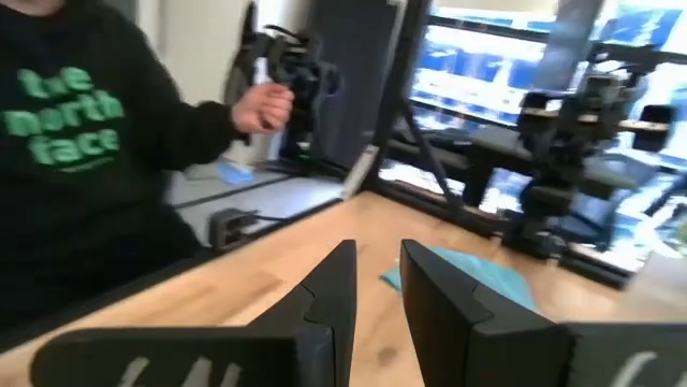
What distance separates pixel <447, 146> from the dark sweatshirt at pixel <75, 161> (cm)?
It's about 102.9 centimetres.
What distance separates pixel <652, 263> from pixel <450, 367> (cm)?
It's about 45.3 centimetres.
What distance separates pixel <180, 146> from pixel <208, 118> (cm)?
It's about 9.3 centimetres.
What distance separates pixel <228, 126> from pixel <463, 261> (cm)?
It's about 53.2 centimetres.
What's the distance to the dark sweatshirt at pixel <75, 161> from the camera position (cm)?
The dark sweatshirt at pixel <75, 161> sits about 63.7 centimetres away.
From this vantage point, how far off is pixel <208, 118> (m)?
Looks like 0.729 metres.
